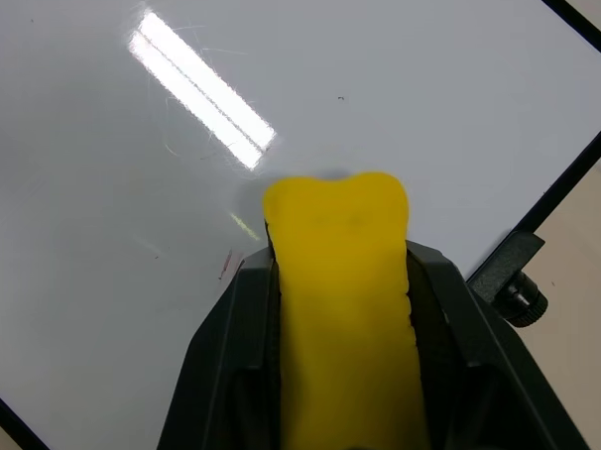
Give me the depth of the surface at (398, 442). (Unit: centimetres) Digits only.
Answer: 7.0
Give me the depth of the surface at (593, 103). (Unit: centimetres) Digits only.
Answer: 11.6
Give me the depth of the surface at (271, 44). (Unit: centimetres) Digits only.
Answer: 11.4
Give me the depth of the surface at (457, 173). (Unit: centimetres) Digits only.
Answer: 11.2
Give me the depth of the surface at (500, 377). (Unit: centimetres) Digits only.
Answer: 6.2
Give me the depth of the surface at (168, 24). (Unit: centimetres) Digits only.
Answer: 11.2
